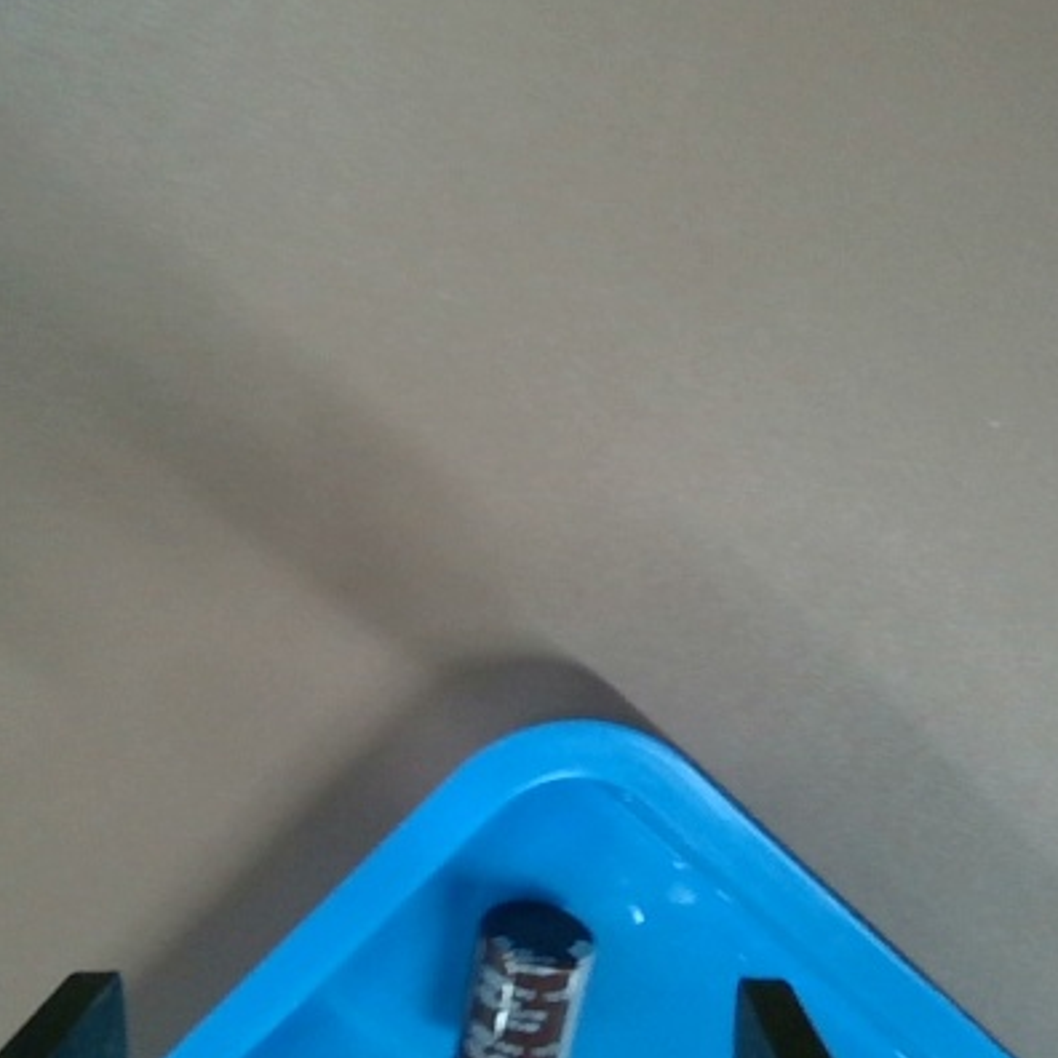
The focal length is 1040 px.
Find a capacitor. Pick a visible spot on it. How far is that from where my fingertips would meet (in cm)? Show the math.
Where the fingertips would meet: pixel (429, 1033), depth ≈ 16.4 cm
Capacitor: pixel (533, 1003), depth ≈ 24.9 cm
Forward = object depth - fingertip depth = 24.9 - 16.4 = 8.5 cm
Right of the fingertips ≈ 2.0 cm
Down from the fingertips ≈ 2.5 cm
Total distance = √(forward² + right² + down²) = √(8.5² + 2.0² + 2.5²) = 9.1 cm
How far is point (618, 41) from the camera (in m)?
0.22
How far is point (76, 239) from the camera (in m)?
0.23
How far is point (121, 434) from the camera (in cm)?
23.7
